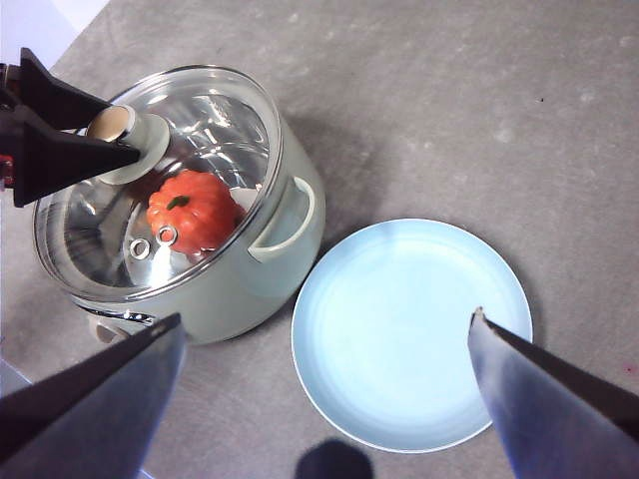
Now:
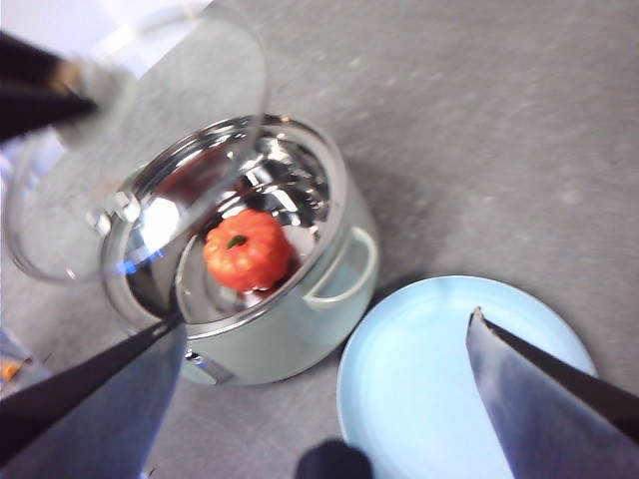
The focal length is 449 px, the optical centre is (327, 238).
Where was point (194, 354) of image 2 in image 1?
[143, 316]
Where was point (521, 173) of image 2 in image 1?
[458, 117]
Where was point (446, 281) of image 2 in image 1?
[391, 226]
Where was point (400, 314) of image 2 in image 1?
[349, 262]
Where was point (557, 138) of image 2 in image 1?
[490, 80]
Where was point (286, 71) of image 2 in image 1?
[223, 31]
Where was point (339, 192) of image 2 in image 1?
[277, 142]
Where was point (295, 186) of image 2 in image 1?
[237, 145]
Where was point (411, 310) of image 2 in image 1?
[359, 257]
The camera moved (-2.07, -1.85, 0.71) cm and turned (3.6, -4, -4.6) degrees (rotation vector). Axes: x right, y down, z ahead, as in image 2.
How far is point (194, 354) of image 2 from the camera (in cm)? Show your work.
Same point in image 1: (143, 316)
Lens distortion: small
With the camera's turn undone = (143, 316) rotated by (-3.6, 4, 4.6) degrees = (170, 329)
Disparity in y = 329 - 354 = -25 px
Pixels from centre = 329 - 238 = 91 px
Depth = (focal length × move down - pixels from centre × move ahead) / disparity = (449 × (-1.85) - 91 × 0.71) / (-25) = (-830.65 - 64.61) / (-25) = -895.26 / (-25) = 35.8 cm
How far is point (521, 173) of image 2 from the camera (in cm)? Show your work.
Same point in image 1: (458, 117)
Lens distortion: small
With the camera's turn undone = (458, 117) rotated by (-3.6, 4, 4.6) degrees = (499, 156)
Disparity in x = 499 - 521 = -22 px
Pixels from centre = 499 - 327 = 172 px
Depth = (focal length × move right - pixels from centre × move ahead) / disparity = (449 × (-2.07) - 172 × 0.71) / (-22) = (-929.43 - 122.12) / (-22) = -1051.55 / (-22) = 47.8 cm
